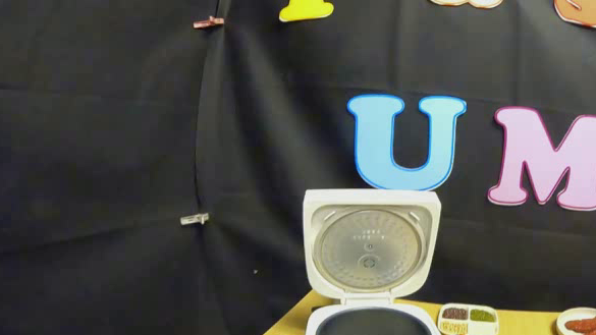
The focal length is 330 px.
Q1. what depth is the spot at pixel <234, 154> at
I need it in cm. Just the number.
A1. 105.3

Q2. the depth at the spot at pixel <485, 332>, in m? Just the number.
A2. 0.582

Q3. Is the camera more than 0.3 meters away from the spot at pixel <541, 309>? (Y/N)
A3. Y

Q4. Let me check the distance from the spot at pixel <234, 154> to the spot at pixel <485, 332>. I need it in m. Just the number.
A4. 0.934

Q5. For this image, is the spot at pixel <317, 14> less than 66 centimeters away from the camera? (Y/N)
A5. N

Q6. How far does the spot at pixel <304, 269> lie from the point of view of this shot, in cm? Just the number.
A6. 103.5

